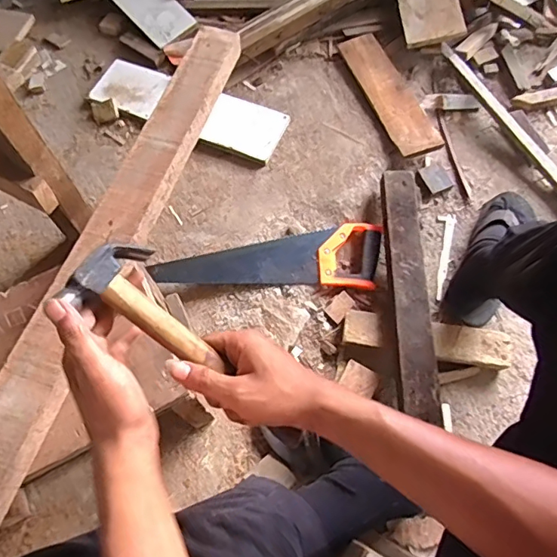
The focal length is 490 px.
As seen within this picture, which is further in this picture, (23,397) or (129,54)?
(129,54)

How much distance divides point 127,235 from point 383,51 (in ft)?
2.37

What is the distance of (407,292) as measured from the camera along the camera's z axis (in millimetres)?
790

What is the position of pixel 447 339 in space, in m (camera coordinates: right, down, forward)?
(0.271, 0.095, 0.788)

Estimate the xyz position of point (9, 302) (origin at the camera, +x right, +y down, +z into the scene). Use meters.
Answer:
(-0.329, 0.028, 0.603)

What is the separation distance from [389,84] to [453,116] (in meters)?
0.15

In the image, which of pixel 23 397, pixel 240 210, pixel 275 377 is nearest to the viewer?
pixel 275 377

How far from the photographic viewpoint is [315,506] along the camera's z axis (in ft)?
1.92

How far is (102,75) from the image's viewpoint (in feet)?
3.26

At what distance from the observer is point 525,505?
342 mm

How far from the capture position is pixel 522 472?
36.2 cm

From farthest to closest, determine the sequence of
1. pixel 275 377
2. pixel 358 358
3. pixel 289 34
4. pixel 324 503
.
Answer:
1. pixel 289 34
2. pixel 358 358
3. pixel 324 503
4. pixel 275 377

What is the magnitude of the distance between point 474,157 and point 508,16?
13.54 inches

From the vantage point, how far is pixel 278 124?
937mm

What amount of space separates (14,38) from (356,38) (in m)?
0.75

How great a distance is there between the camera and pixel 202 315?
0.81 m

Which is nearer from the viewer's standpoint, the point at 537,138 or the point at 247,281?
the point at 247,281

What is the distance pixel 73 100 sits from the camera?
1.00 m

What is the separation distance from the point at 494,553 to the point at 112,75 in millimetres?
1018

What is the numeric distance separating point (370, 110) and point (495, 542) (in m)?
0.82

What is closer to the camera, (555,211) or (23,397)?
(23,397)

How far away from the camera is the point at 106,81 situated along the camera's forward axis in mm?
987

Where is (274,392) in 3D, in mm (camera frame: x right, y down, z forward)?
(-3, 92, 405)
